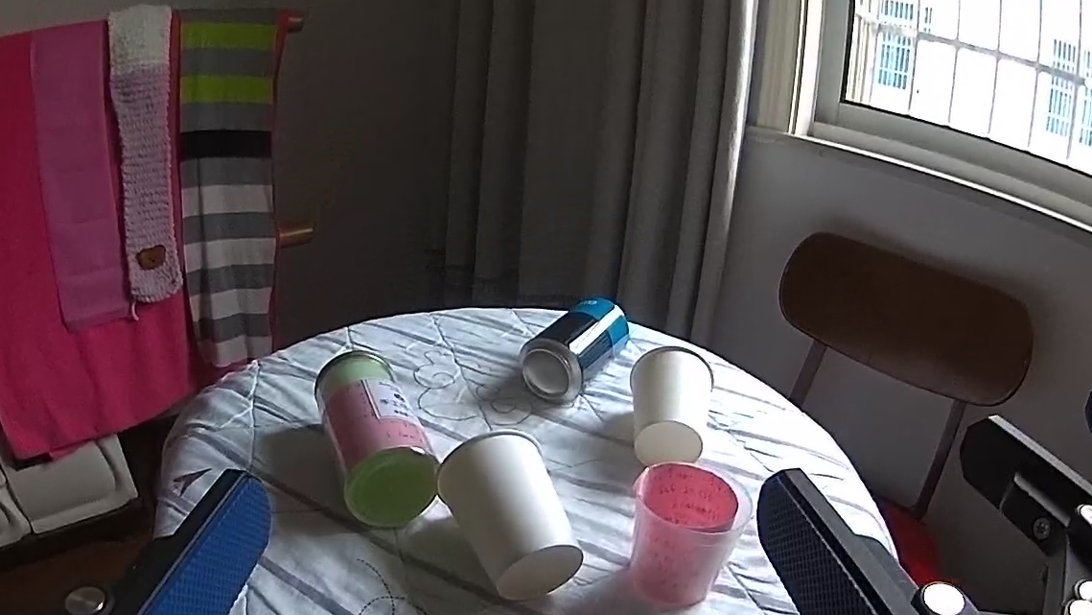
Input: In the camera image, which way should you move to go from the pink-and-green canister toward the upright pink plastic cup, left or right?
A: right
B: left
Output: A
Input: For a loop over y counting down from height-1 in top-left-origin pixel coordinates, which is reached first, the pink-and-green canister or the upright pink plastic cup?
A: the upright pink plastic cup
B: the pink-and-green canister
Output: A
Input: Is the list [the upright pink plastic cup, the pink-and-green canister] already sorted by image x from smallest to largest, with x growing rightward?
A: no
B: yes
Output: A
Input: Which of the upright pink plastic cup or the pink-and-green canister would a wiper moving downward from the image's top border reach sooner?
A: the upright pink plastic cup
B: the pink-and-green canister
Output: B
